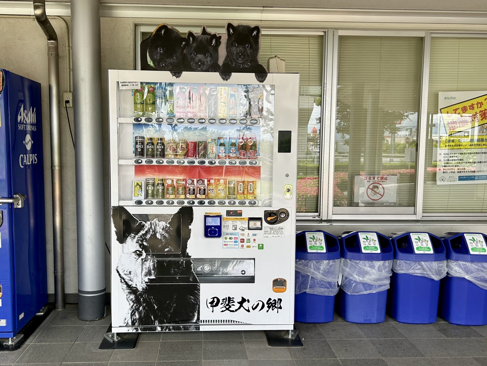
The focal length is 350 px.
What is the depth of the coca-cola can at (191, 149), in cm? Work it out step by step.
Edge pixels: (191, 140), (191, 157)
Actual size ≈ 13.7 cm
Size in pixels = 157 − 140 = 17 px
Depth = focal length × actual size / size in pixels = 350 × 13.7 / 17 = 282.1 cm
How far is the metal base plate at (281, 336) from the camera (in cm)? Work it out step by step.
Edge pixels: (266, 340), (300, 337)
Actual size ≈ 28.2 cm
Size in pixels = √((300 − 266)² + (340 − 337)²) = 34 px
Depth = focal length × actual size / size in pixels = 350 × 28.2 / 34 = 290.3 cm
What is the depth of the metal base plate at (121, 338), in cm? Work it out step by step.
Edge pixels: (103, 337), (138, 337)
Actual size ≈ 29.0 cm
Size in pixels = 138 − 103 = 35 px
Depth = focal length × actual size / size in pixels = 350 × 29.0 / 35 = 290.0 cm
